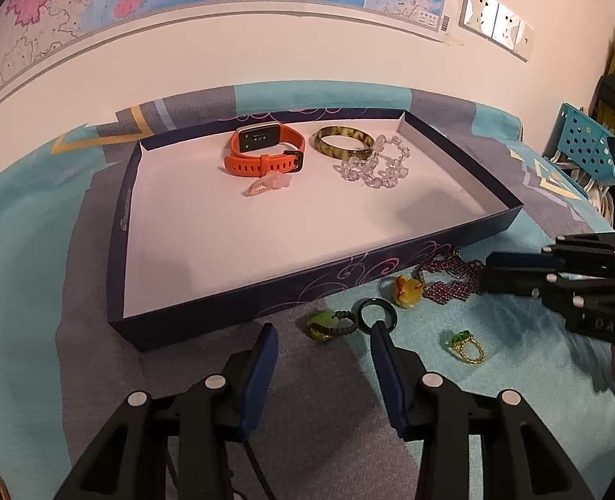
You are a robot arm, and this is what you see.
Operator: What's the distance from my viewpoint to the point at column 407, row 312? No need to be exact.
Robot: About 0.14 metres
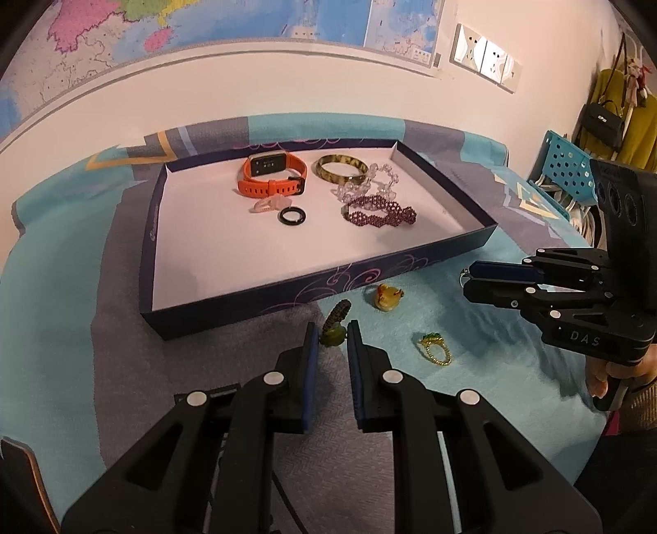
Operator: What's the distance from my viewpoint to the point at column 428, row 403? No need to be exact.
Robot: About 0.06 metres
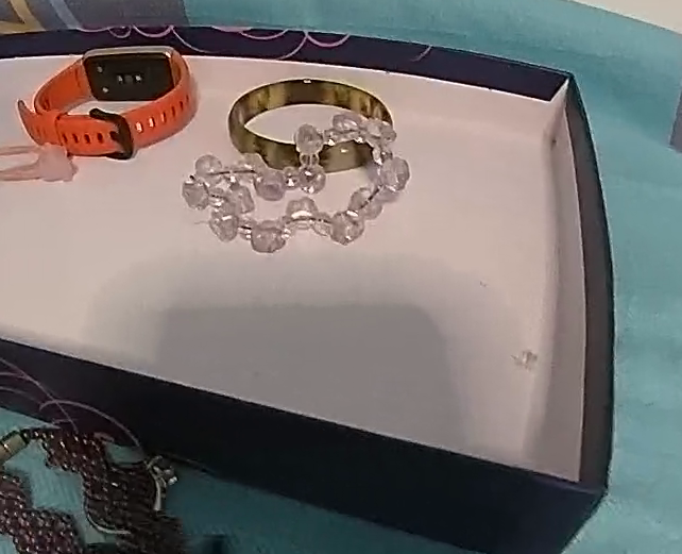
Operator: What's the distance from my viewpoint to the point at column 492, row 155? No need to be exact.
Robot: About 0.24 metres
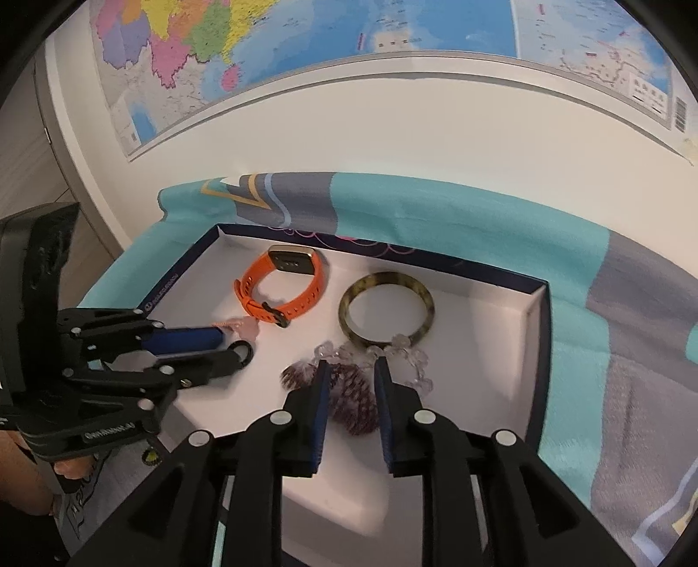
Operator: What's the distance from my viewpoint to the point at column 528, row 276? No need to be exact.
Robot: About 0.14 metres
